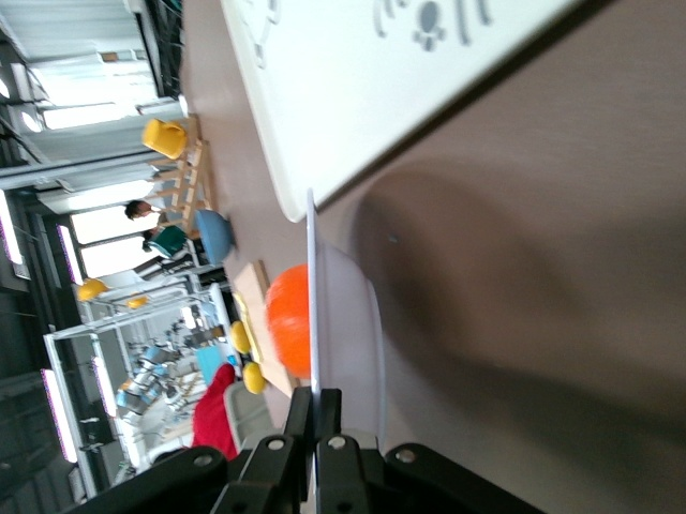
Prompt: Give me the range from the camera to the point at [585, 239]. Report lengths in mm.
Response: ~141 millimeters

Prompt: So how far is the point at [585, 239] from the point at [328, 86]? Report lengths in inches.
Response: ~7.9 inches

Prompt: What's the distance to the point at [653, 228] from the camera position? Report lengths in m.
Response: ~0.120 meters

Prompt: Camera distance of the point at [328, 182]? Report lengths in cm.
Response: ~32.2 centimeters

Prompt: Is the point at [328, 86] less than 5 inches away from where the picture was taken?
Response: no

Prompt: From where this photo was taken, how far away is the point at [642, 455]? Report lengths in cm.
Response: ~14.2 centimeters

